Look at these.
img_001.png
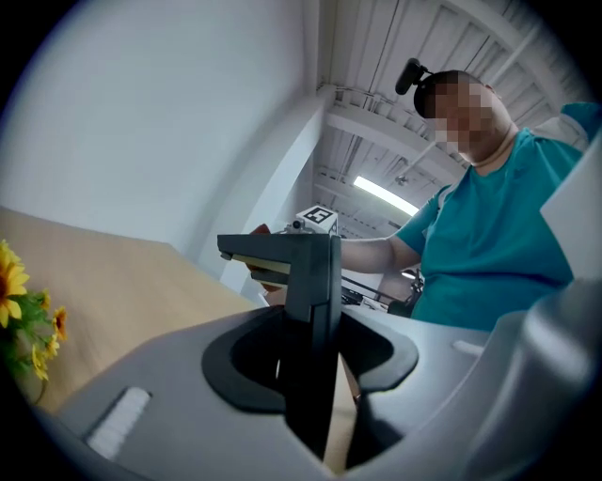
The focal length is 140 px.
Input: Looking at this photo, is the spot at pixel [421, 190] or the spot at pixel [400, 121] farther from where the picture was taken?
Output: the spot at pixel [421, 190]
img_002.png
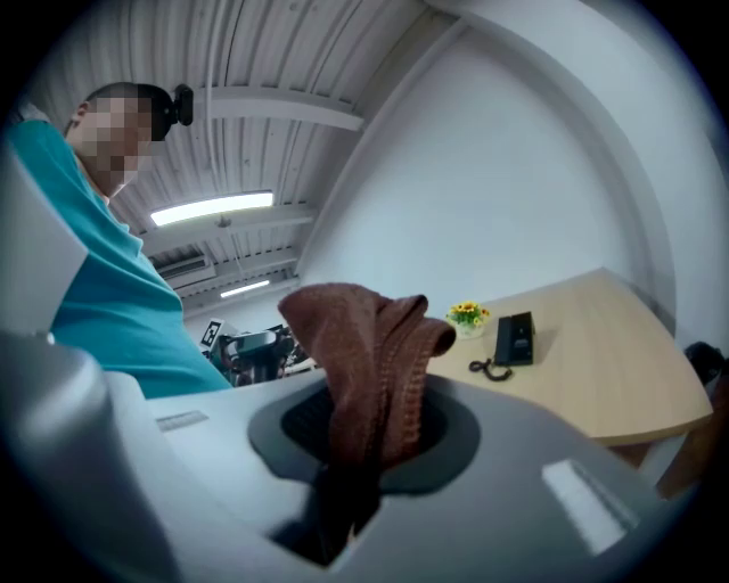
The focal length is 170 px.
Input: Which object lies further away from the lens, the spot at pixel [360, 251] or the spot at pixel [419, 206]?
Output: the spot at pixel [360, 251]
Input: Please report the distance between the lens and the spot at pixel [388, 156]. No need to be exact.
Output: ~132 centimeters
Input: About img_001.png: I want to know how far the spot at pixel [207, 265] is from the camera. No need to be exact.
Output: ~91 centimeters
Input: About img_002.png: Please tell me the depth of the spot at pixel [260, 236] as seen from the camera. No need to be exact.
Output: ~279 centimeters
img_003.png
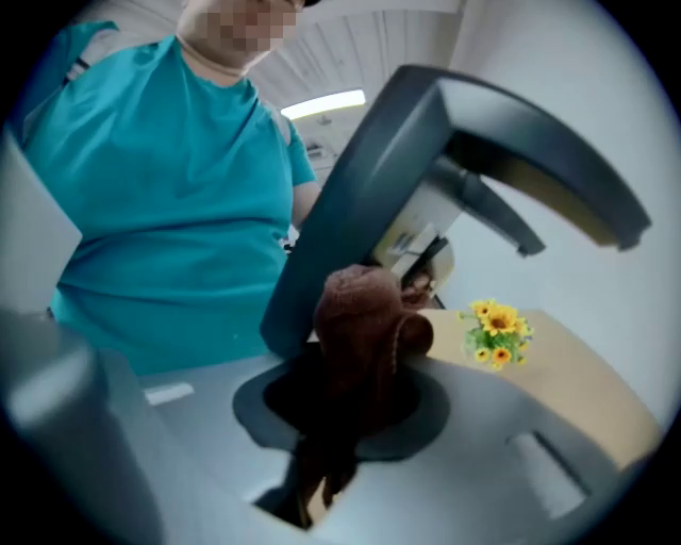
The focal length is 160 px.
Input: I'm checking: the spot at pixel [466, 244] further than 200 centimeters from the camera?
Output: no
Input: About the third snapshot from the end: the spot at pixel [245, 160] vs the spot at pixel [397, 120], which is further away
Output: the spot at pixel [397, 120]
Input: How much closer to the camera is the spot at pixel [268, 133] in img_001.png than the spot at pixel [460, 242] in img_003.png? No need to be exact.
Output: 42 centimeters
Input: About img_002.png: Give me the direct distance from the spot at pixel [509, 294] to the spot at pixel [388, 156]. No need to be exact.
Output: ~147 centimeters
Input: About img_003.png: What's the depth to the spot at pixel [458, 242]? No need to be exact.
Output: ~151 centimeters
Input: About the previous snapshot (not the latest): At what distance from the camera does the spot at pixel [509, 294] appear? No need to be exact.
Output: ~94 centimeters
